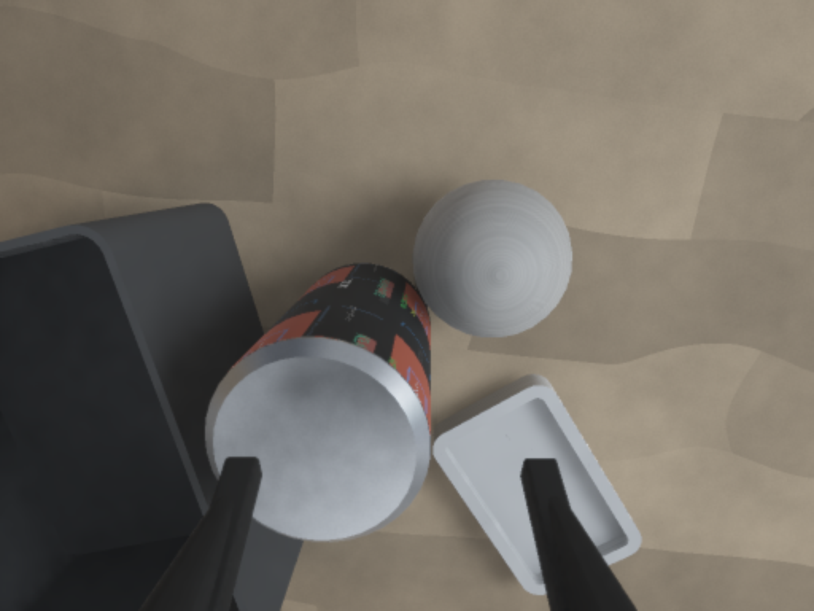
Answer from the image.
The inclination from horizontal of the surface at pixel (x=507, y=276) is 6°.
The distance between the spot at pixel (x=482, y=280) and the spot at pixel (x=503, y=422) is 0.11 m.
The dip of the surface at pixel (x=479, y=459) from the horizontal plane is 0°.
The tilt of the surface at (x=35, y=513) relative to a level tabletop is 90°.
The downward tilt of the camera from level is 75°.
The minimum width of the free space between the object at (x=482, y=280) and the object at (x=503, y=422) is 0.04 m.
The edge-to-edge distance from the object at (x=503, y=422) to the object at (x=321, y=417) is 0.03 m.
